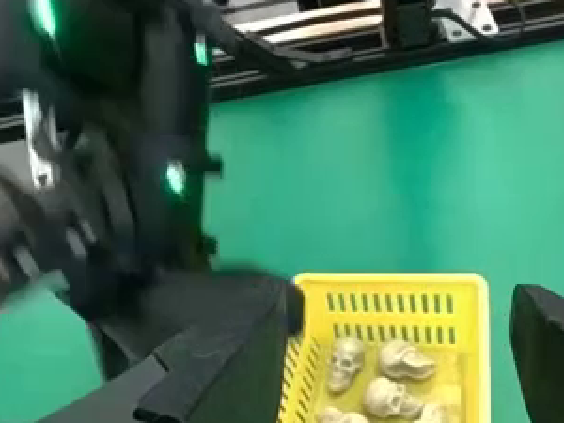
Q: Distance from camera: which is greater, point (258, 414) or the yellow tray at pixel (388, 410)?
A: the yellow tray at pixel (388, 410)
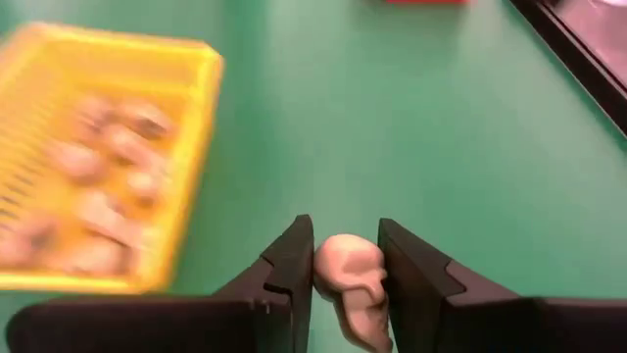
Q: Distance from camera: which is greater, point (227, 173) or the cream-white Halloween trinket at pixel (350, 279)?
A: point (227, 173)
